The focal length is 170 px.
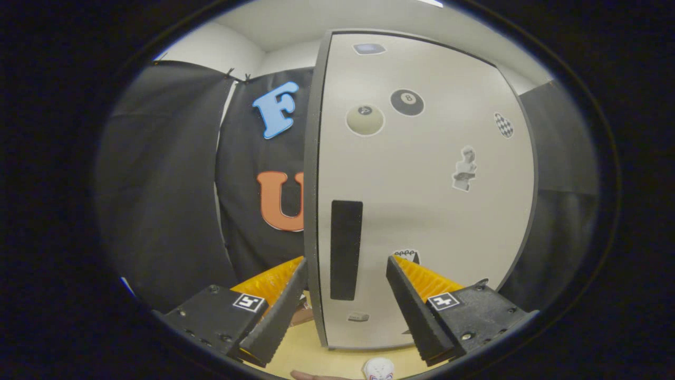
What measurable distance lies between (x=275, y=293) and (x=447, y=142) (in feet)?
0.806

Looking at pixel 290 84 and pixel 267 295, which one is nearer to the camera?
pixel 267 295

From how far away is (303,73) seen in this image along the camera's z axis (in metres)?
0.702

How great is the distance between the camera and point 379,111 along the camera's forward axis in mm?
182

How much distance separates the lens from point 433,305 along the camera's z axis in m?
0.062

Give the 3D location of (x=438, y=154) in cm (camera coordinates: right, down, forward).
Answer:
(11.5, -5.8, 18.1)

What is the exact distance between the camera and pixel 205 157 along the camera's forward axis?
67.1cm

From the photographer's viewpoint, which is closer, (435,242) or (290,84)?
(435,242)

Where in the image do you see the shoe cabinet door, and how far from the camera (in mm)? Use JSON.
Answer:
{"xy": [422, 211], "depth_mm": 189}

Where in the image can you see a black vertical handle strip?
[345, 248]

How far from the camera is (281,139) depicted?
0.731m

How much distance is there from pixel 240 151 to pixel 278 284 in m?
0.844

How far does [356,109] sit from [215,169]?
872mm

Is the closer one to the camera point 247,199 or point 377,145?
point 377,145

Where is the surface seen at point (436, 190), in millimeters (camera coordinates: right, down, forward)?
(112, -9, 185)

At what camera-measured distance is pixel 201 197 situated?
26.32 inches

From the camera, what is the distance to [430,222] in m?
0.190

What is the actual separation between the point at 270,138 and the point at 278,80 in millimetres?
423

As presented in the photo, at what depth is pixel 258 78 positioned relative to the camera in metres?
0.686
